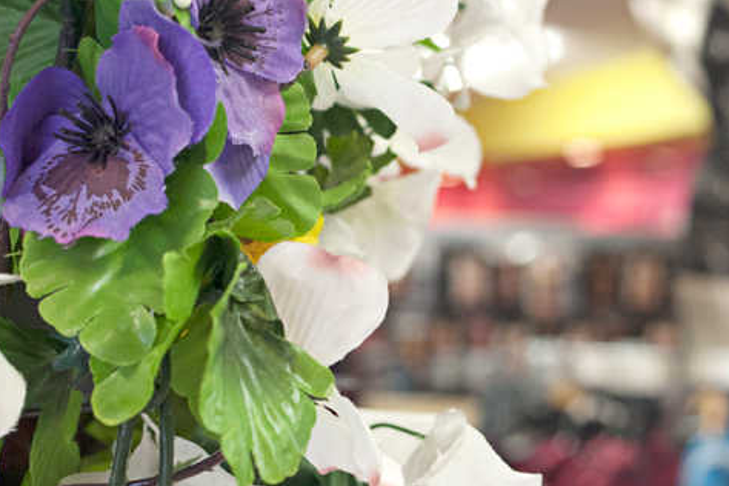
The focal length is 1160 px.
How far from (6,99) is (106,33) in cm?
4

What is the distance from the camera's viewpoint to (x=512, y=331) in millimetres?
5795

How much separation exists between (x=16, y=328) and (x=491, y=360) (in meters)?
3.03

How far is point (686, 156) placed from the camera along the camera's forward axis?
546 centimetres

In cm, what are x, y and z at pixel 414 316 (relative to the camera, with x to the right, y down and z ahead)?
(26, 38, 595)

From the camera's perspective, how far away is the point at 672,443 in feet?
7.55

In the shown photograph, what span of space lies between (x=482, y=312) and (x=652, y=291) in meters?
0.89

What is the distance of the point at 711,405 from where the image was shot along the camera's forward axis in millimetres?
2304

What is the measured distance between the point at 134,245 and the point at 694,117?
4.49 m

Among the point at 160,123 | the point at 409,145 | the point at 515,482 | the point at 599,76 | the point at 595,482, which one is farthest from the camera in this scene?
the point at 599,76

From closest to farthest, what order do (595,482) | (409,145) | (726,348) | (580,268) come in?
1. (409,145)
2. (595,482)
3. (726,348)
4. (580,268)

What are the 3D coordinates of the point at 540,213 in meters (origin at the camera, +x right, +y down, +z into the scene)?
(0.99, -0.17, 6.48)

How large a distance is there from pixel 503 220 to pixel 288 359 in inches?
236

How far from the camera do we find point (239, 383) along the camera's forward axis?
40 centimetres

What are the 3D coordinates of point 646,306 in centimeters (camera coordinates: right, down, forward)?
(144, 33, 582)

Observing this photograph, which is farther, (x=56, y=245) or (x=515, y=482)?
(x=515, y=482)

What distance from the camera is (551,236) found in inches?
243

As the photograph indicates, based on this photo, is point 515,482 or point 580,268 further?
point 580,268

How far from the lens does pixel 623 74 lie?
4914 mm

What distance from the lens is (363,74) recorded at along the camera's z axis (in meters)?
0.50

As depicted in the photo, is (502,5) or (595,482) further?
(595,482)

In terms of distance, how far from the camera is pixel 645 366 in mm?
2883

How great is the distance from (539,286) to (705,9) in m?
3.02
